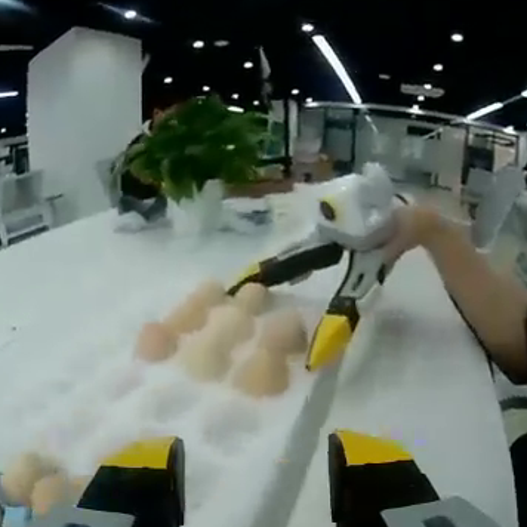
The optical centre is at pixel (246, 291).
Could you estimate the x, y, z coordinates of the potted plant relative to the camera? I'd like them in cm, and the axes are x right, y down, z forward. [-10.2, -30.6, 62.3]
